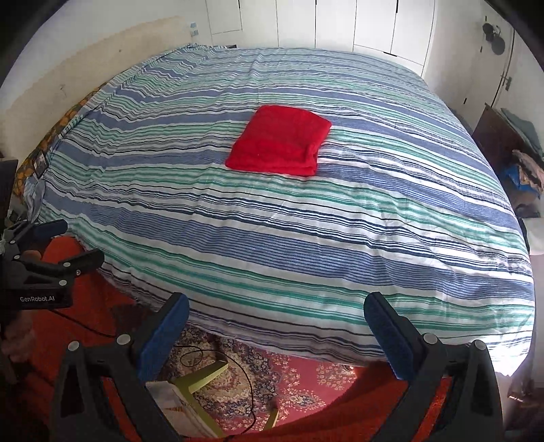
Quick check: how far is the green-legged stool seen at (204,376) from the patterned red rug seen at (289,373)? About 29.2 cm.
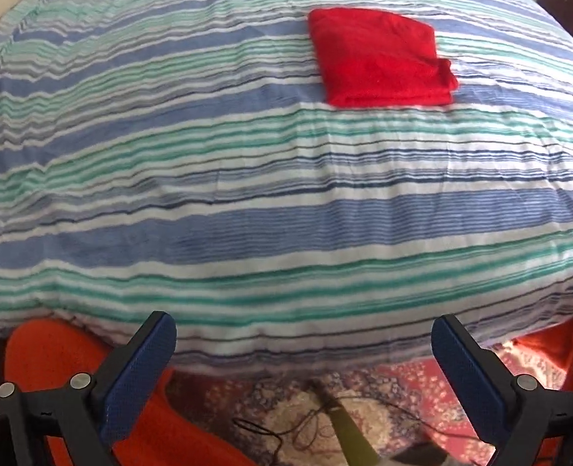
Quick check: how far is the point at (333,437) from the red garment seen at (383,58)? About 70.1 cm.
